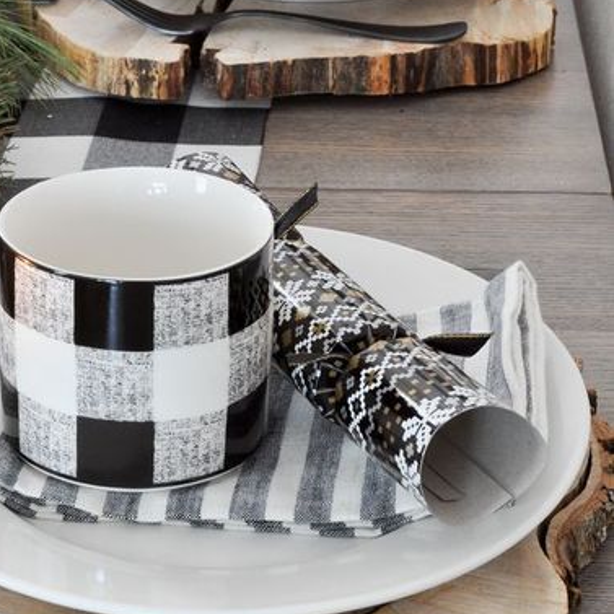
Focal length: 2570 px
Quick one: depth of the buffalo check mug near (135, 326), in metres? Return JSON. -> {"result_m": 0.88}
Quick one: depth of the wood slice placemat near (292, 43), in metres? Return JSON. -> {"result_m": 1.36}
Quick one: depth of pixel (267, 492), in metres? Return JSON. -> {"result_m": 0.91}
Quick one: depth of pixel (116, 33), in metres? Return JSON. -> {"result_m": 1.38}
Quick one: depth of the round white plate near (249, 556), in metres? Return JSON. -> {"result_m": 0.89}
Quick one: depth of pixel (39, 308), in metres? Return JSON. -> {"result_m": 0.89}
